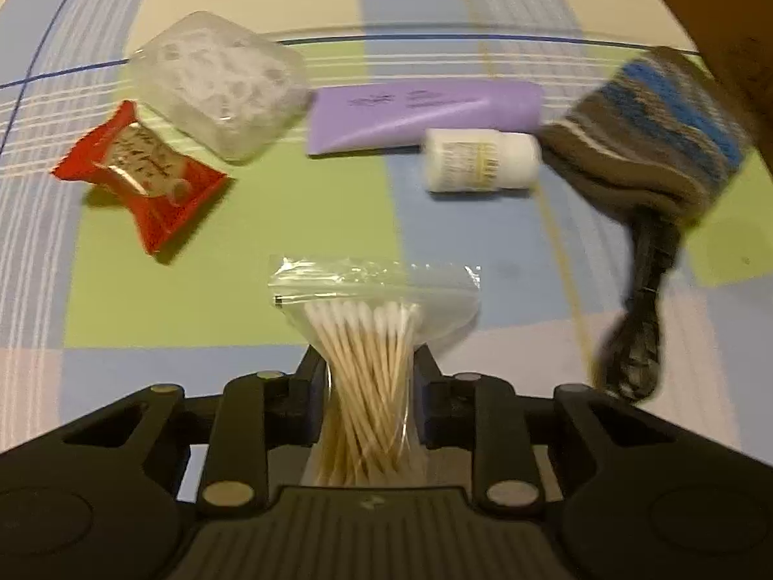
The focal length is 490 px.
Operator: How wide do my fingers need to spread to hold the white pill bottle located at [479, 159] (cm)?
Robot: roughly 2.7 centimeters
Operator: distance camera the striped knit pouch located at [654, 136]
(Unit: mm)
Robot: Somewhere near 214 millimeters.
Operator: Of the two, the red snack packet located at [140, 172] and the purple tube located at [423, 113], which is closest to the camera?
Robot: Looks like the red snack packet.
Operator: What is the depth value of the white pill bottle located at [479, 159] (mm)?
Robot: Looks like 195 millimeters.
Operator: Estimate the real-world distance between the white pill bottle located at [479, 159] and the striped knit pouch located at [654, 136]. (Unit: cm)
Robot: roughly 10.3 centimeters
